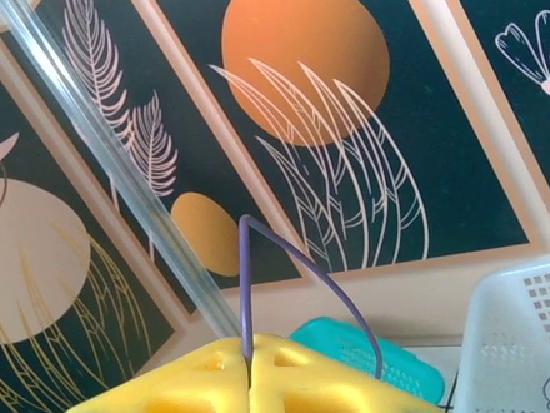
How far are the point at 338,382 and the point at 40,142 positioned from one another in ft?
2.774

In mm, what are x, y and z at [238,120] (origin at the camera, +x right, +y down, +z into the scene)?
(-53, -124, 707)

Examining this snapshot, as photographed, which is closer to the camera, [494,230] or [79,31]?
[494,230]

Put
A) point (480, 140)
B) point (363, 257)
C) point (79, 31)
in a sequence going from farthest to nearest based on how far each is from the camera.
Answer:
point (79, 31) → point (363, 257) → point (480, 140)

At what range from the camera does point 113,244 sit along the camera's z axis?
86.4cm

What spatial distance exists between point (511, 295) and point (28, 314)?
2.186 ft

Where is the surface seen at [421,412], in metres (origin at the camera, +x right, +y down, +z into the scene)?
(0.019, 0.027, 0.067)

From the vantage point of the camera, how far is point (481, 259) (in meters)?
0.628

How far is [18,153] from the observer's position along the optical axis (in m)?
0.773

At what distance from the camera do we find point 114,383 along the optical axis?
81.4cm

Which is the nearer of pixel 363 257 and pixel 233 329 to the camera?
pixel 363 257

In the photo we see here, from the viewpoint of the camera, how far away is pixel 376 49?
1.797ft

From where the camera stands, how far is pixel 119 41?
74.2 cm

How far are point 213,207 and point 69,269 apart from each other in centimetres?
25.9

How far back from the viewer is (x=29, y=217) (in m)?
0.768

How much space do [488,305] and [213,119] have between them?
0.438 metres

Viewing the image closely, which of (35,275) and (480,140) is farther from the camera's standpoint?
(35,275)

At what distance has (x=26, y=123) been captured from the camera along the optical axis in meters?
0.792

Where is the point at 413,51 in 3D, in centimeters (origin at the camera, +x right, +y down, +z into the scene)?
(14.7, -16.5, 53.0)

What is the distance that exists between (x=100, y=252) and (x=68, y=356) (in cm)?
17.6

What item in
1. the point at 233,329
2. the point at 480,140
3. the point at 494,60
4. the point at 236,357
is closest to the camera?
the point at 236,357

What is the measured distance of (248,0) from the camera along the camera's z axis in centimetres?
59.3

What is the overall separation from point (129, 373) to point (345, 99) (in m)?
0.581
